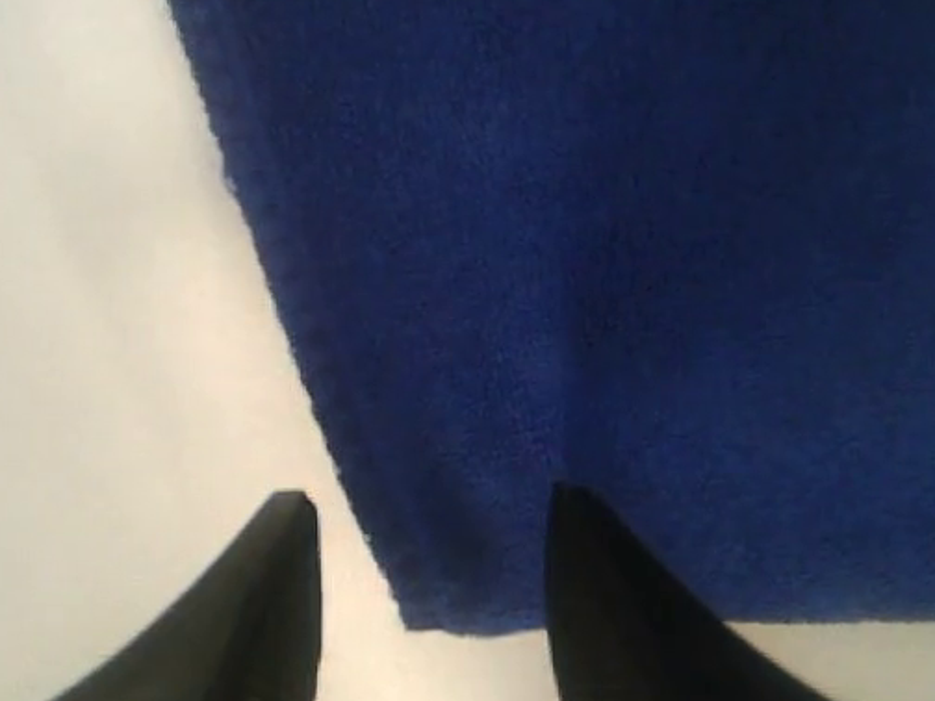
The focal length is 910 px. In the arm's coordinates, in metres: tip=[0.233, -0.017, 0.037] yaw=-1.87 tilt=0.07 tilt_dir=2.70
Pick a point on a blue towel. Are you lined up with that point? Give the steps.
Blue towel: at (627, 197)
Where the gripper would land: (432, 472)
Gap right in the image ≈ 0.026 m
Gap up in the image ≈ 0.041 m
Image right, in the arm's axes = (cos(yaw), sin(yaw)) = (cos(-1.87), sin(-1.87)) = (-0.295, -0.956)
Image up, in the arm's axes = (-sin(yaw), cos(yaw)) = (0.956, -0.295)
Move = gap right * image right + gap up * image up = 0.026 * (-0.295, -0.956) + 0.041 * (0.956, -0.295) = (0.032, -0.037) m
Target = tip + move = (0.233, -0.017) + (0.032, -0.037) = (0.265, -0.054) m
Distance to move = sqrt(0.032^2 + (-0.037)^2) = 0.049 m
Lined up (within 0.02 m)? 0.049 >= 0.02, so no
